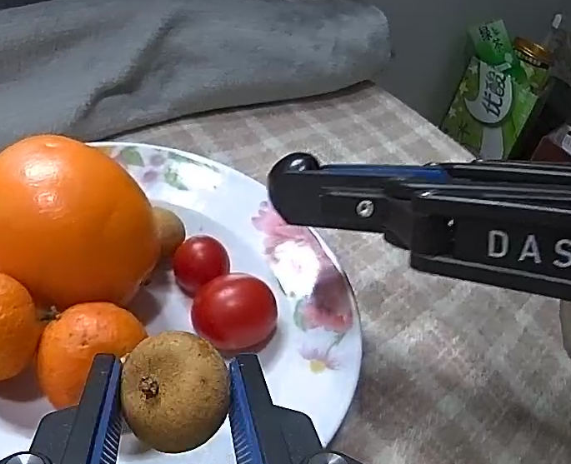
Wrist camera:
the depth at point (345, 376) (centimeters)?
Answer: 18.0
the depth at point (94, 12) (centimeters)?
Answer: 27.0
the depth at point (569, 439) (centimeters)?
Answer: 22.4
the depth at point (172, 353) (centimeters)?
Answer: 11.1
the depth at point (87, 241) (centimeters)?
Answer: 16.0
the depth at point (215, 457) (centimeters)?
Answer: 15.5
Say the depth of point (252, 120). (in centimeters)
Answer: 35.6
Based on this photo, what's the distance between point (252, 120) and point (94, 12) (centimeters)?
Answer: 13.3
